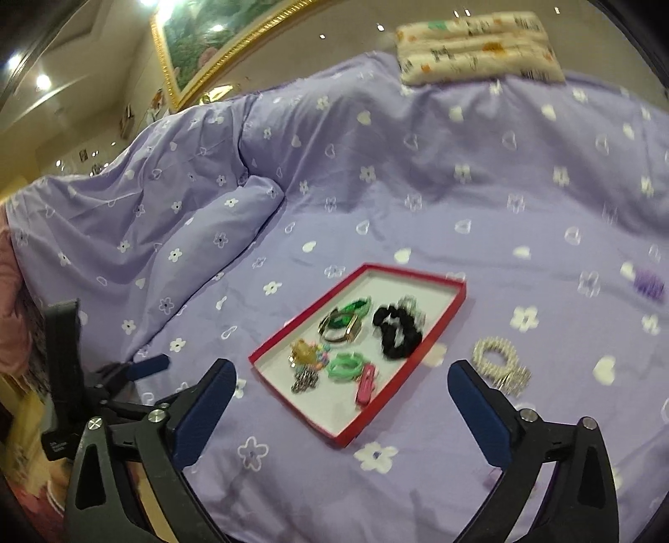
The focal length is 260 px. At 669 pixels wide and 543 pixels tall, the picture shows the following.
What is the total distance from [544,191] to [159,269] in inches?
38.58

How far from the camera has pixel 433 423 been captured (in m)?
0.226

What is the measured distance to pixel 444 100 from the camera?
45.9 centimetres

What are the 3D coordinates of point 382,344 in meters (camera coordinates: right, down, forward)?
(0.055, 0.077, 0.328)

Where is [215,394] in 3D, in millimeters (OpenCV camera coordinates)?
(-50, 44, 88)

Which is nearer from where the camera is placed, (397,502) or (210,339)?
(397,502)

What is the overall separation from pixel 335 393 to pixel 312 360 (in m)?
0.063

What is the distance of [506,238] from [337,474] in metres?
0.467

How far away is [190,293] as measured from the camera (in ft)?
2.038

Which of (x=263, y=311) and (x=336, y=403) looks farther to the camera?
(x=263, y=311)

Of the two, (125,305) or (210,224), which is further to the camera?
(210,224)

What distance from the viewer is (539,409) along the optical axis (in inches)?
7.34

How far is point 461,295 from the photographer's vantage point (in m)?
0.348

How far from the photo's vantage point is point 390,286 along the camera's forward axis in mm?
454

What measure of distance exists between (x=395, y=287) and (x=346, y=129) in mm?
443

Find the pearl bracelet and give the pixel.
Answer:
[498, 364]

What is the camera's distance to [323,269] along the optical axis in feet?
1.810

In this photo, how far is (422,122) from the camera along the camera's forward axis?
496 mm
